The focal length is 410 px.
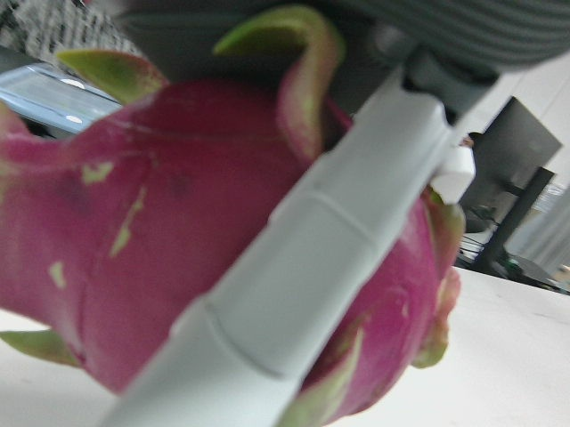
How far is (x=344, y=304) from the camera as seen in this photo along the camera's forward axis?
7.0cm

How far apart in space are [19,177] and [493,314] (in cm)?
76.6

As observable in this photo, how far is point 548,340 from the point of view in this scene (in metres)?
0.717

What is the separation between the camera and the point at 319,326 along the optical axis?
0.221ft

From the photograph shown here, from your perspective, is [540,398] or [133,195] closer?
[133,195]

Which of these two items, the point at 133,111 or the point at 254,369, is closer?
the point at 254,369

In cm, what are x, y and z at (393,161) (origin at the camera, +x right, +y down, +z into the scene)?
(1.8, -0.9, 7.1)

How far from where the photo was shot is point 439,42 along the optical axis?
2.64 inches

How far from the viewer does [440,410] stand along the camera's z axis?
15.80 inches

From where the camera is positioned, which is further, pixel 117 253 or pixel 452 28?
pixel 117 253

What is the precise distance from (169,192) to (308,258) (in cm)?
3.4

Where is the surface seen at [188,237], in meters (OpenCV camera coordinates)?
(-0.020, 0.005, 0.082)

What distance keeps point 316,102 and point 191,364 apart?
5.2cm

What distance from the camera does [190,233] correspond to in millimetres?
82

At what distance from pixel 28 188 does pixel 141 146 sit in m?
0.030

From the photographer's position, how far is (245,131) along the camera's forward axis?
0.088m

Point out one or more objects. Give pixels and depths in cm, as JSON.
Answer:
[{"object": "fruit", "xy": [160, 258], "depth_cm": 8.3}]

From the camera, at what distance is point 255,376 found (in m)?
0.063
